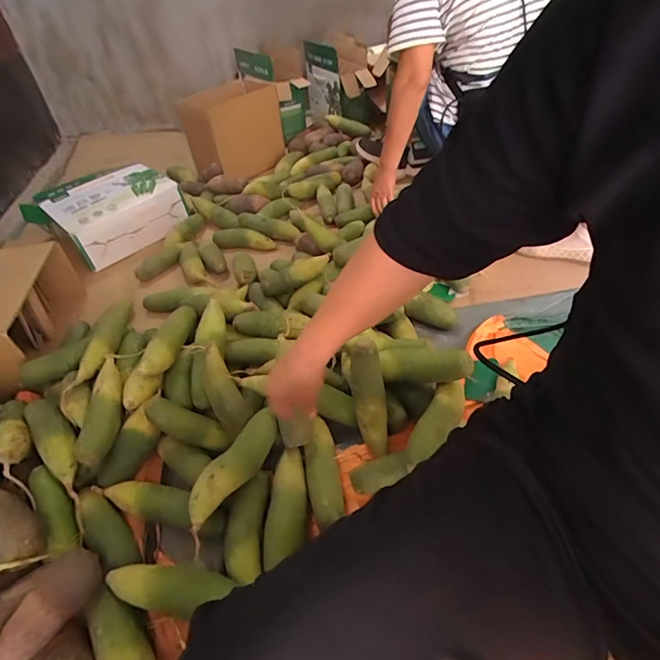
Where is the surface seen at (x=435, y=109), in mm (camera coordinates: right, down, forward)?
(276, -575, 1071)

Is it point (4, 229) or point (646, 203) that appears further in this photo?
point (4, 229)

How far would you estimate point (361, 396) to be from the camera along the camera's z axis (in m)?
0.698

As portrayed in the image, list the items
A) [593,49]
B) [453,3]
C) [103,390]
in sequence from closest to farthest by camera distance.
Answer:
[593,49] → [103,390] → [453,3]

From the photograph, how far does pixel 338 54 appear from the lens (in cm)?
178.7

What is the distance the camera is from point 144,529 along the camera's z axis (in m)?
0.643

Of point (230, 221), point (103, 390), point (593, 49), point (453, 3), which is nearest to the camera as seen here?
point (593, 49)

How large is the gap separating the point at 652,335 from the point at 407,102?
1.049 metres

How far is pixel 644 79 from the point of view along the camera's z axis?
0.159 metres

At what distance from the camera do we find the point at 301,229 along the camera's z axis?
1.275 meters

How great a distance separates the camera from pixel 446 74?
3.428 ft

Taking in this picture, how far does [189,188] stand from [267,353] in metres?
1.040

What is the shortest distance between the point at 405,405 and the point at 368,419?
3.68 inches

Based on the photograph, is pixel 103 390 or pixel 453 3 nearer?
pixel 103 390

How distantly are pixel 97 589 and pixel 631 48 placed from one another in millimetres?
762

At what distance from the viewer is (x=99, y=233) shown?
4.084 feet

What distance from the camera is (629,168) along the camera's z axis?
0.571 ft

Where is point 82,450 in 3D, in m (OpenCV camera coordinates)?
(-0.410, 0.199, 0.680)

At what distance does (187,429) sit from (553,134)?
0.662 metres

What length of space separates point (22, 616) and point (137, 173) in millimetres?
1283

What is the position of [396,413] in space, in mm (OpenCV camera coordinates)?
(121, 153, 751)

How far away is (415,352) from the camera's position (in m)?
0.733

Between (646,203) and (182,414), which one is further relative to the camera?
(182,414)
